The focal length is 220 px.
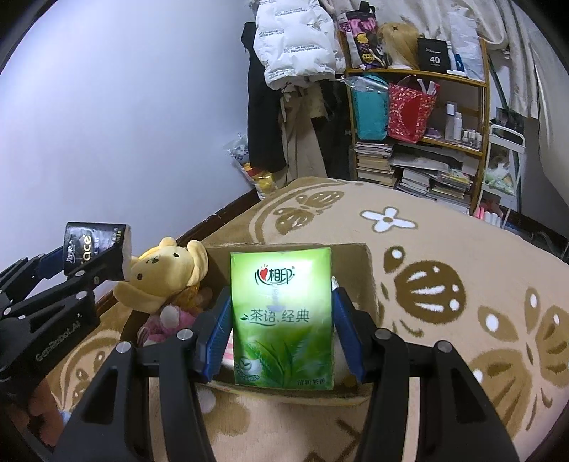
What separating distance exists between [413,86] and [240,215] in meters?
0.88

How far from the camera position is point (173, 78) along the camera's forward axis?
0.77 m

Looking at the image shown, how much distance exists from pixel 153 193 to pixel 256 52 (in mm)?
810

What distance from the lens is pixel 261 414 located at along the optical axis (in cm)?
18.2

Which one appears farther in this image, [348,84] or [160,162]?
[160,162]

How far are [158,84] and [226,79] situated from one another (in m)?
0.39

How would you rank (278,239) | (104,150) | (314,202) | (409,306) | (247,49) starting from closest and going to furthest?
(409,306)
(278,239)
(314,202)
(104,150)
(247,49)

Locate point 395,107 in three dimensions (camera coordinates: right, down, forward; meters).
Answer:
(0.467, -0.538, 0.717)

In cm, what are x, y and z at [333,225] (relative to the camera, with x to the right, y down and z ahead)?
(9.3, -2.0, 40.7)

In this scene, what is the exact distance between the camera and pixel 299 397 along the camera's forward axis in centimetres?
11.5

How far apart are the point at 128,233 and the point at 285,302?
133mm

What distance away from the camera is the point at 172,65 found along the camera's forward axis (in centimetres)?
73.2

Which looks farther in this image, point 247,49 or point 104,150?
point 247,49

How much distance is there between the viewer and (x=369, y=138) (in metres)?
0.91

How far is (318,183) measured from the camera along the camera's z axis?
1.947ft

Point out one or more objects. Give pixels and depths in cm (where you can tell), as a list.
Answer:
- green tissue pack [282,320]: 9.8 cm
- box [367,273]

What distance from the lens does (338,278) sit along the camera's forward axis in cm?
23.8

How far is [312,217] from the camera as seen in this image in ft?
1.50
